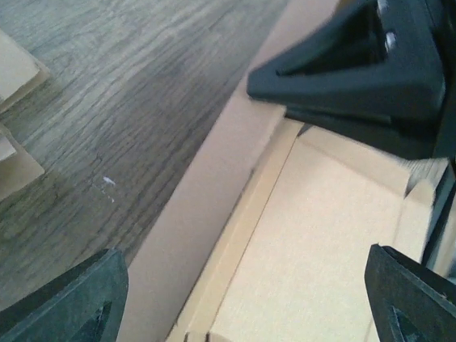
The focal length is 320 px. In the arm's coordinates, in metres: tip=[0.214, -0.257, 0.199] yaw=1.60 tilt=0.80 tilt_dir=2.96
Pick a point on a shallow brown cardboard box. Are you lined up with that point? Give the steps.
Shallow brown cardboard box: at (169, 263)
Where the gripper would land if lowered vertically: (200, 265)
Error right in the picture ≈ -0.024 m
Error up in the picture ≈ 0.001 m
Picture right, in the arm's axes = (cos(yaw), sin(yaw)) = (cos(1.60), sin(1.60)) = (-0.029, 1.000)
Picture up, in the arm's axes = (-sin(yaw), cos(yaw)) = (-1.000, -0.029)
Move = error right × picture right + error up × picture up = -0.024 × (-0.029, 1.000) + 0.001 × (-1.000, -0.029) = (0.000, -0.024) m
Goal = tip + move = (0.214, -0.257) + (0.000, -0.024) = (0.214, -0.281) m
Length of the move = √(0.000² + (-0.024)²) = 0.024 m
Lined up (within 0.02 m)? 0.024 ≥ 0.02, so no
